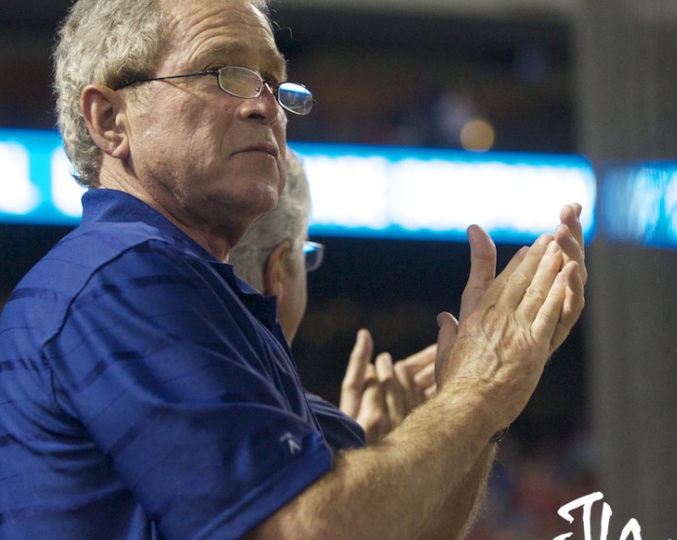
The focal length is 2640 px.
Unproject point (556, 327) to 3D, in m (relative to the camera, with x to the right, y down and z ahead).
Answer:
(0.30, 0.08, 3.62)

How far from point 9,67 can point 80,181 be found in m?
30.2

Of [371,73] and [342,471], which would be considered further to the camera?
[371,73]

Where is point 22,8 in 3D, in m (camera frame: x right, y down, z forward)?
(-3.57, -2.95, 29.77)

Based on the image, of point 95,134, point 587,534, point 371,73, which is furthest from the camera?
point 371,73

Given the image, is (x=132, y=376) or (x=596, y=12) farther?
(x=596, y=12)

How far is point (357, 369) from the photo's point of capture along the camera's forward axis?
5682mm

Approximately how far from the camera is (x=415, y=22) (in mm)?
31241

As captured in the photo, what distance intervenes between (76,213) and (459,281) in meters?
7.03

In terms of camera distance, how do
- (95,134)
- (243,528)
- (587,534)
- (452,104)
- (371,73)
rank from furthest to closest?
(371,73)
(452,104)
(587,534)
(95,134)
(243,528)

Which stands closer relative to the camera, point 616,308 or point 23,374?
point 23,374

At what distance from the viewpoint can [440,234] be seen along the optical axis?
86.8ft

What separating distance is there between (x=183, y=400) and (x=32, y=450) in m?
0.33

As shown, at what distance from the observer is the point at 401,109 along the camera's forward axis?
32872 mm

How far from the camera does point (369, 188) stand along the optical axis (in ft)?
85.8

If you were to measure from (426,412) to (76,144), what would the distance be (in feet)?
3.01

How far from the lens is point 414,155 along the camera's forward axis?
26441 millimetres

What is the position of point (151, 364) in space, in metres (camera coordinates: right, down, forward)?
(-0.21, 0.10, 2.92)

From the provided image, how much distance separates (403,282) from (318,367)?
4.37 metres

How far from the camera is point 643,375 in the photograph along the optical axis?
6739 mm

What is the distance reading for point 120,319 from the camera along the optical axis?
2.98 meters

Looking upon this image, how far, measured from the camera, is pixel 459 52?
34605mm

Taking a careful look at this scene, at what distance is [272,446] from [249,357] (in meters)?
0.32
